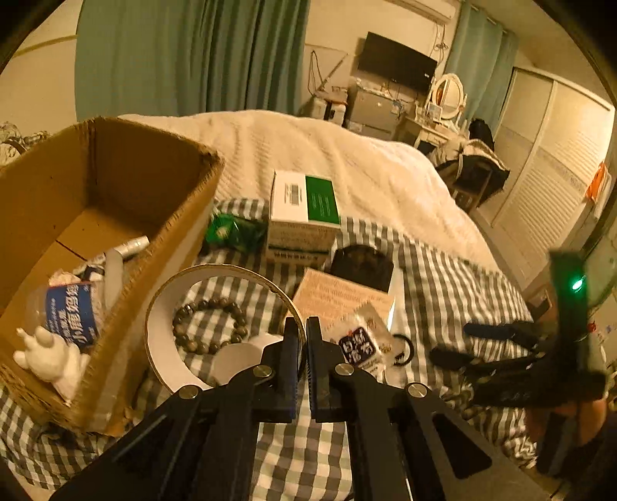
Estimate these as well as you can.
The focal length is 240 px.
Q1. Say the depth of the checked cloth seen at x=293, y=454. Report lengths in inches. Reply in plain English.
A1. In camera coordinates, the checked cloth seen at x=293, y=454 has a depth of 5.1 in.

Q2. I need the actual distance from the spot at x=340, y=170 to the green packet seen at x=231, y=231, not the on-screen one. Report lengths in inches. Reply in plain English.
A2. Measured in 3D, the distance from the spot at x=340, y=170 to the green packet seen at x=231, y=231 is 10.3 in.

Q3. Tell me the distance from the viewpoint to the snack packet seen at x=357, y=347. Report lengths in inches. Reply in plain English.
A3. From the viewpoint of this photo, the snack packet seen at x=357, y=347 is 7.8 in away.

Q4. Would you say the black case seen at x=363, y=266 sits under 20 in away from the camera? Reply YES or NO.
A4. YES

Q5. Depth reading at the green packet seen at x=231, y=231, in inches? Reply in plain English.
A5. The camera sees the green packet seen at x=231, y=231 at a depth of 11.4 in.

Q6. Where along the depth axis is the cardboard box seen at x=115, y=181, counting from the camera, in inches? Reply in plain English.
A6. Seen from the camera, the cardboard box seen at x=115, y=181 lies at a depth of 9.6 in.

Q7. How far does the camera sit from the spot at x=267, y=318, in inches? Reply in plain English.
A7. Measured from the camera, the spot at x=267, y=318 is 9.6 in away.

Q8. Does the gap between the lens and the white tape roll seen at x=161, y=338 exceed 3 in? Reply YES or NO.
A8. YES

